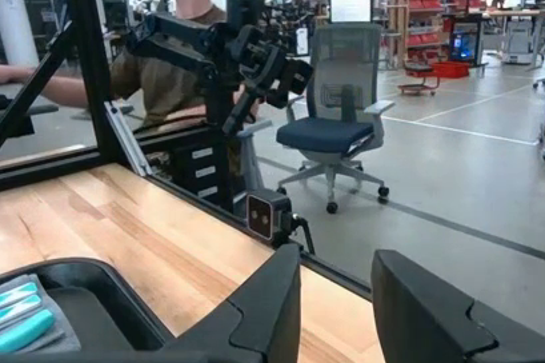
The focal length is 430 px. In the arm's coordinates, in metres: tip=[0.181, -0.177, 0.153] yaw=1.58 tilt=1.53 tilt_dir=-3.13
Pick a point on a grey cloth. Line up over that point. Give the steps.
Grey cloth: pixel (57, 342)
Going straight down, the gripper lands: below the picture
Offset right in the picture ~ -0.190 m
Offset up in the picture ~ 0.150 m
Picture right, in the arm's axes = (cos(yaw), sin(yaw)) = (cos(1.58), sin(1.58)) = (-0.009, 1.000)
Picture up, in the arm's axes = (-sin(yaw), cos(yaw)) = (-1.000, -0.009)
Move = offset right * picture right + offset up * picture up = -0.190 * (-0.009, 1.000) + 0.150 * (-1.000, -0.009) = (-0.148, -0.191) m
Goal = tip + move = (0.181, -0.177) + (-0.148, -0.191) = (0.033, -0.368) m
Length of the move = sqrt((-0.148)**2 + (-0.191)**2) = 0.242 m
Lined up before the move (within 0.02 m)? 0.242 >= 0.02, so no
